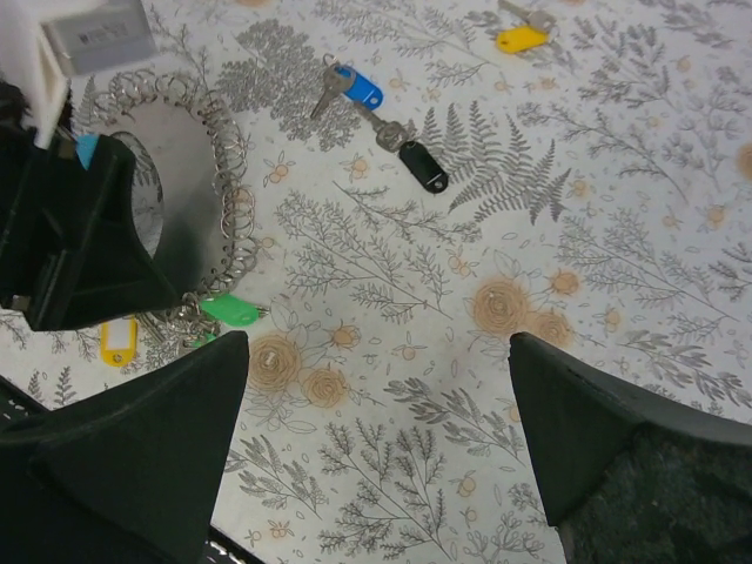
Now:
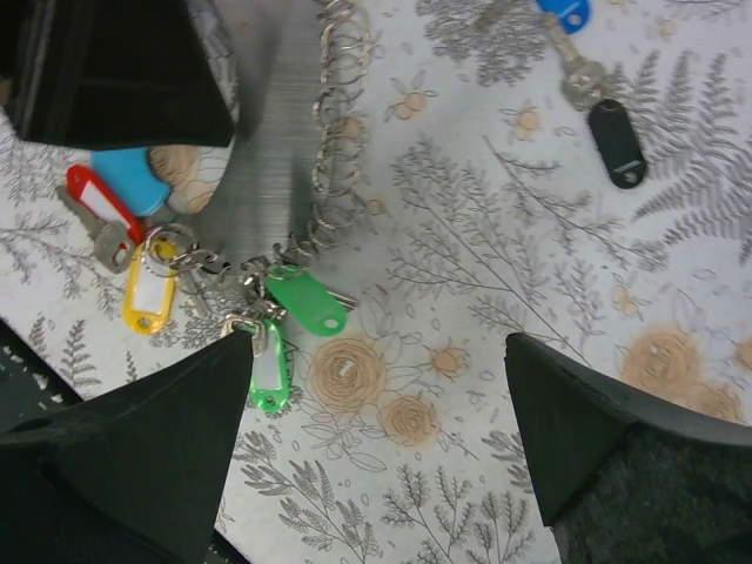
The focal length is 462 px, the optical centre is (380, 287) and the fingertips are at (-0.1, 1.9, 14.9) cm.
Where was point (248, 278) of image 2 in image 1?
[187, 307]
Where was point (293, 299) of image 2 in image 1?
[222, 312]
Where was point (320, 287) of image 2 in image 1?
[240, 302]
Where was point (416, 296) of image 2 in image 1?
[310, 295]
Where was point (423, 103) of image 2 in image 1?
[287, 170]
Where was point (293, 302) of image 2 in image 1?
[222, 314]
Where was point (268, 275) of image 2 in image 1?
[201, 300]
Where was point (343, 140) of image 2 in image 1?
[238, 203]
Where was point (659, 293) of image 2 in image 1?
[482, 255]
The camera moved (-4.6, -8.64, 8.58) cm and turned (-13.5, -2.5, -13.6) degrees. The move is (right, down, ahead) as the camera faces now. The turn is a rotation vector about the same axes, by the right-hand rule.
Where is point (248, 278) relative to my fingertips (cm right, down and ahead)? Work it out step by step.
In image 1: (187, 307)
Lens distortion: small
Corrected for the turn = (187, 307) rotated by (13.5, 2.5, 13.6) degrees = (219, 154)
Disparity in y = 154 − 278 = -124 px
Pixels from centre = 154 − 287 = -133 px
Depth = (focal length × move down − pixels from centre × move ahead) / disparity = (462 × (-8.64) − (-133) × 8.58) / (-124) = (-3991.68 − (-1141.14)) / (-124) = -2850.54 / (-124) = 23.0 cm
Right of the camera = (x − centre x) × depth / focal length = (248 − 380) × 23.0 / 462 = -6.6 cm
Down from the camera = (y − centre y) × depth / focal length = (278 − 287) × 23.0 / 462 = -0.4 cm
Offset = (right, down, depth) − fingertips = (-6.6, -0.4, 23.0) − (-0.1, 1.9, 14.9) = (-6.5, -2.3, 8.1) cm
Would the fingertips close on that exact spot? no
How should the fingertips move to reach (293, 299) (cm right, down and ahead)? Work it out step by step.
In image 1: (222, 312)
Lens distortion: small
Corrected for the turn = (222, 312) rotated by (13.5, 2.5, 13.6) degrees = (252, 167)
Disparity in y = 167 − 299 = -132 px
Pixels from centre = 167 − 287 = -120 px
Depth = (focal length × move down − pixels from centre × move ahead) / disparity = (462 × (-8.64) − (-120) × 8.58) / (-132) = (-3991.68 − (-1029.6)) / (-132) = -2962.08 / (-132) = 22.4 cm
Right of the camera = (x − centre x) × depth / focal length = (293 − 380) × 22.4 / 462 = -4.2 cm
Down from the camera = (y − centre y) × depth / focal length = (299 − 287) × 22.4 / 462 = 0.6 cm
Offset = (right, down, depth) − fingertips = (-4.2, 0.6, 22.4) − (-0.1, 1.9, 14.9) = (-4.1, -1.3, 7.5) cm
Would the fingertips close on that exact spot? no
